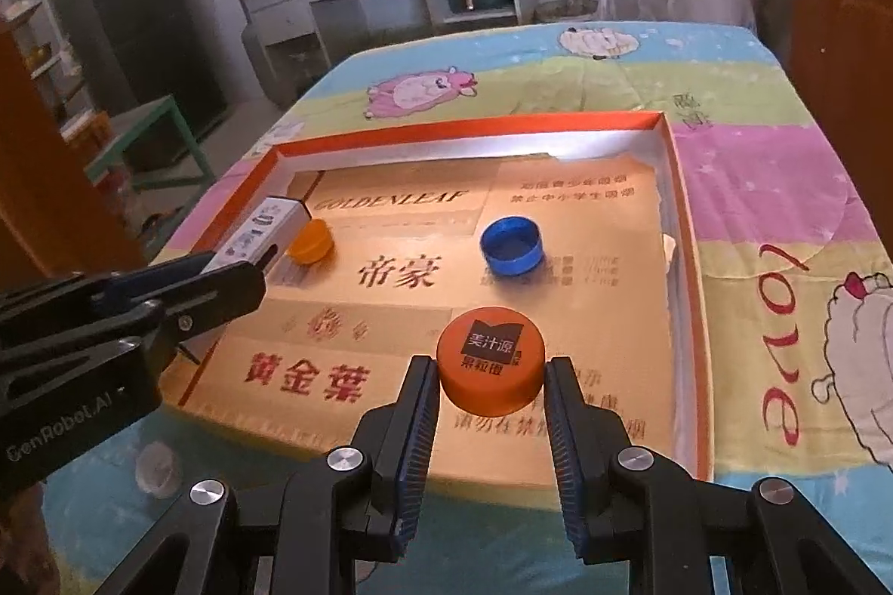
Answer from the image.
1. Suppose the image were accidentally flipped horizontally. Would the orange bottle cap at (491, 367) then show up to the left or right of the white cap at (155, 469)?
Left.
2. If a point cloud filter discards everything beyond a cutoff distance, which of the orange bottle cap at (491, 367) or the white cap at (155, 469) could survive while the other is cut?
The orange bottle cap.
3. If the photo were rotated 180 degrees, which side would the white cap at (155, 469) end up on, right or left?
Right.
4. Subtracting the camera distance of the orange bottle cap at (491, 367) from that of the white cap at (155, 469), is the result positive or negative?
Positive.
